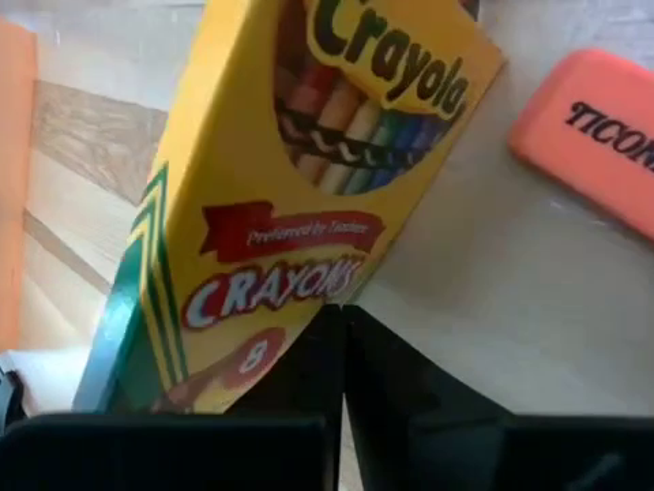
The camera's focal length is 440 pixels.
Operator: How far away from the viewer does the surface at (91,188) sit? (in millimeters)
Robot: 236 mm
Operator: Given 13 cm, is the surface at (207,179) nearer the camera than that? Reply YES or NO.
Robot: YES
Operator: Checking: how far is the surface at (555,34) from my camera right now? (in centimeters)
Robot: 8.9 cm
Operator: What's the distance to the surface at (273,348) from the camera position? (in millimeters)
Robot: 97 mm
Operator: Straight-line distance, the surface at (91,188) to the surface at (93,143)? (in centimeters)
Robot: 2.4 cm
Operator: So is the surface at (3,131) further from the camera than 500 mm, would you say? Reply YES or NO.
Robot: NO
